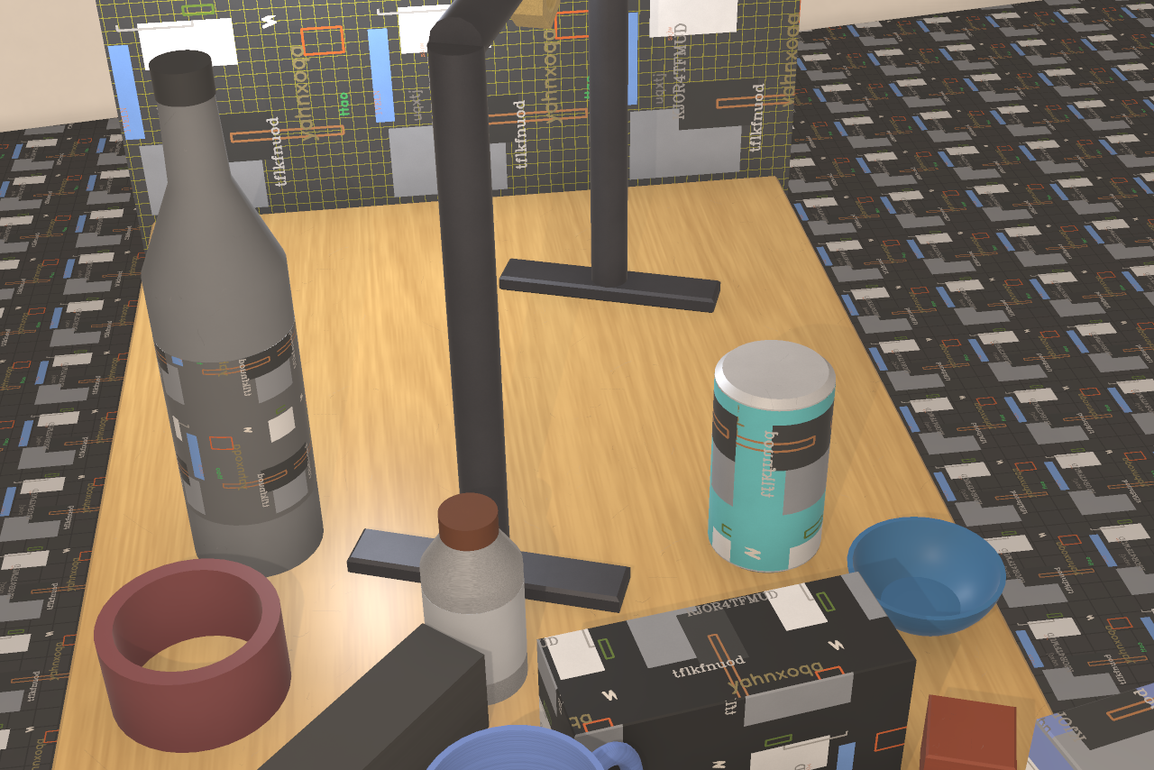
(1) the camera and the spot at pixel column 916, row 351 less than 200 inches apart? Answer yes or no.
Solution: Yes.
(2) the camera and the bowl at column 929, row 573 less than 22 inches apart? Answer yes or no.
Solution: No.
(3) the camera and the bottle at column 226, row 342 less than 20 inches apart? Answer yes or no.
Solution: No.
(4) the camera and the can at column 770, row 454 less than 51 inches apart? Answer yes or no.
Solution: Yes.
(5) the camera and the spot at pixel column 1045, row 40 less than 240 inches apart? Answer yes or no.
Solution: Yes.
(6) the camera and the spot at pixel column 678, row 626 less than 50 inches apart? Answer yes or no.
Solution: Yes.
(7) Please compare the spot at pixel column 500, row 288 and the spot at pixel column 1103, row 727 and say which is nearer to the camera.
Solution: The spot at pixel column 1103, row 727.
